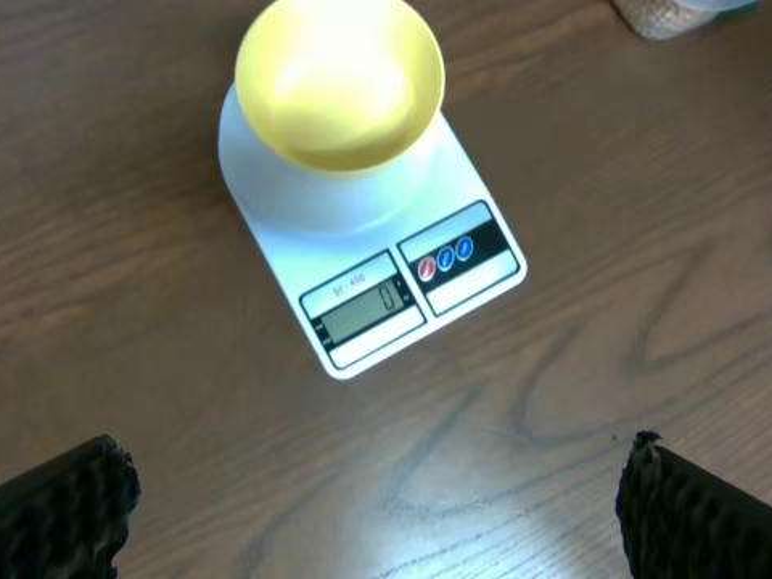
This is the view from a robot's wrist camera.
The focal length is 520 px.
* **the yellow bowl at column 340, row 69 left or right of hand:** Left.
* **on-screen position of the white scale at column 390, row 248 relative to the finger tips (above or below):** Above.
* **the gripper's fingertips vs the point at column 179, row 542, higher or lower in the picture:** Higher.
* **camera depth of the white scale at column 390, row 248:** 34.4 cm.
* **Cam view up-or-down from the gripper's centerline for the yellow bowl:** Up.
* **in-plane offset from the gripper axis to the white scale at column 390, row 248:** 0.5 cm to the right / 5.5 cm down.
